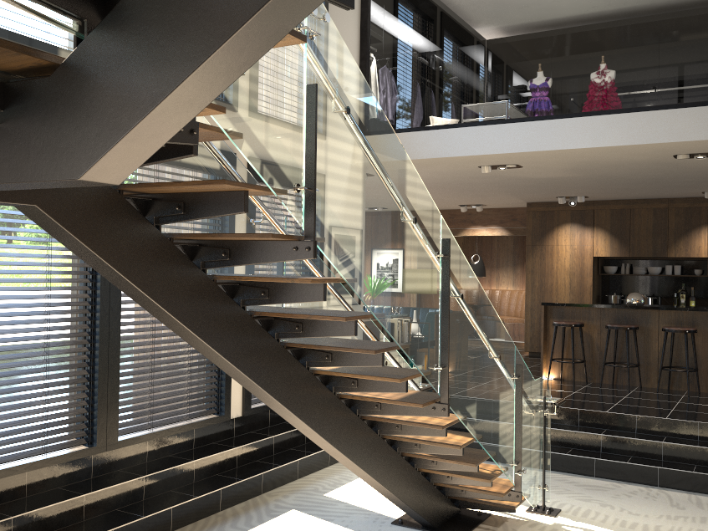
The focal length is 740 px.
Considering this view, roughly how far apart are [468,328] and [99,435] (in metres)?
2.86

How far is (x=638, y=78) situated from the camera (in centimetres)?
2958

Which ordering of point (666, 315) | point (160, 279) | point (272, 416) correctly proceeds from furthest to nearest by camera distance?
point (666, 315) > point (272, 416) > point (160, 279)

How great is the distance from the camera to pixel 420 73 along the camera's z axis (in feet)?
104

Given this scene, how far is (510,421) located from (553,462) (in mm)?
2292

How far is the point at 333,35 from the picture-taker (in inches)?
126

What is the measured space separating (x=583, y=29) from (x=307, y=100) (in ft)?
99.2

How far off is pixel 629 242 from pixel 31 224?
10.1 meters

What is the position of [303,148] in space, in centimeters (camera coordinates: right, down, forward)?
(-21, -47, 300)

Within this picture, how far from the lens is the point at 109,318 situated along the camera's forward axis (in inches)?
218

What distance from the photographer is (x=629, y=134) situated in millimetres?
7392

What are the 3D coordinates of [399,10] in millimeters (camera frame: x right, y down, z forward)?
(1927, -10923, 31843)

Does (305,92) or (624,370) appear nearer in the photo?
(305,92)

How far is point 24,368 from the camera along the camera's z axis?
17.0 ft

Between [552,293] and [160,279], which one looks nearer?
[160,279]

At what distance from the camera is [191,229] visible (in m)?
4.01

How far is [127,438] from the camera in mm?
5710

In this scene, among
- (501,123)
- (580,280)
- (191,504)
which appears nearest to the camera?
(191,504)

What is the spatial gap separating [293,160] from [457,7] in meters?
31.5

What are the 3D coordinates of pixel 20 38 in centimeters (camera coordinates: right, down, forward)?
(-140, -95, 306)

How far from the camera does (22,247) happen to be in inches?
194

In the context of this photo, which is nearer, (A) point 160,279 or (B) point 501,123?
(A) point 160,279

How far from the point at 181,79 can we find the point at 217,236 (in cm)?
153
